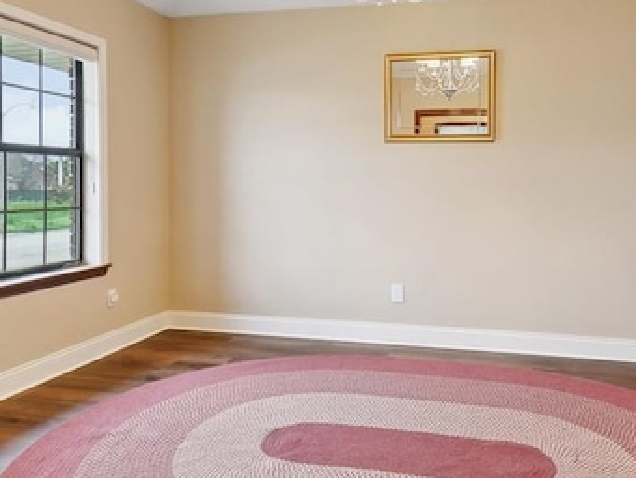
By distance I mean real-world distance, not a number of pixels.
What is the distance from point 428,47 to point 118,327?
117 inches

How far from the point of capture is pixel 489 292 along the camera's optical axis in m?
3.94

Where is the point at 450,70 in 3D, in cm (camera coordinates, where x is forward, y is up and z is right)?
(386, 121, 95)

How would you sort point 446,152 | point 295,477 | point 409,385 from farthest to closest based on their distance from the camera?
1. point 446,152
2. point 409,385
3. point 295,477

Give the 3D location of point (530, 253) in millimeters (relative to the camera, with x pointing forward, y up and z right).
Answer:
(3815, -96, 1490)

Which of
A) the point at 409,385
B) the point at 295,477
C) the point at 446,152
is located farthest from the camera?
the point at 446,152

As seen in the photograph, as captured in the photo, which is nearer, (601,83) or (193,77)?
(601,83)

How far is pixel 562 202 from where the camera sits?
371 centimetres

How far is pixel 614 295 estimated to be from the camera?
365 cm

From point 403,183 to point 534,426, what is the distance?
76.9 inches

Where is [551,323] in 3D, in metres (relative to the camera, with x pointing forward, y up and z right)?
(3.82, -0.58, 1.62)

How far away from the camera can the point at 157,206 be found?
4.62 metres

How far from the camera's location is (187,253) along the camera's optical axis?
15.6ft

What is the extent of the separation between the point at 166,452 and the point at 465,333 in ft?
7.29

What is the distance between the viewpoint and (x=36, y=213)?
3.72m

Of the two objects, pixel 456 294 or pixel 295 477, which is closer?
pixel 295 477

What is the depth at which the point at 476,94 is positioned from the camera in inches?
150

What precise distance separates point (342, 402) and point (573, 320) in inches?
70.8

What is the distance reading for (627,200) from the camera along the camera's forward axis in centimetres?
357

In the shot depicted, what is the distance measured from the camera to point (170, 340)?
14.5 feet

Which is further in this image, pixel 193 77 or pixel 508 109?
pixel 193 77

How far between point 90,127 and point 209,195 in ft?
3.36

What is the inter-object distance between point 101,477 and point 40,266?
1.80m
